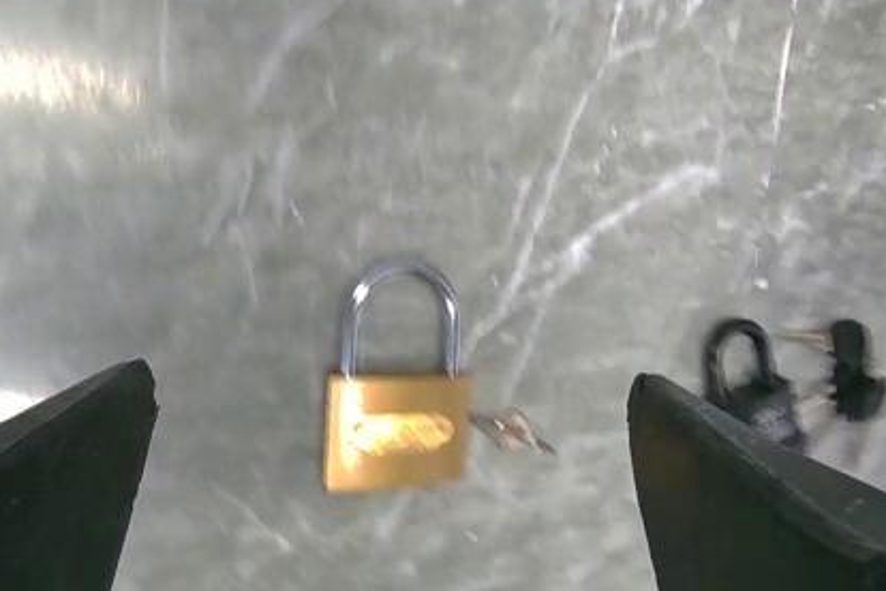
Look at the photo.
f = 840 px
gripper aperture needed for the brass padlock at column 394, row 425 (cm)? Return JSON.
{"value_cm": 6.1}
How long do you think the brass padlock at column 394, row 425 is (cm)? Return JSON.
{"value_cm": 10.0}
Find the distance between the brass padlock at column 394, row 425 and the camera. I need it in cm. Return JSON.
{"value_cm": 36.5}
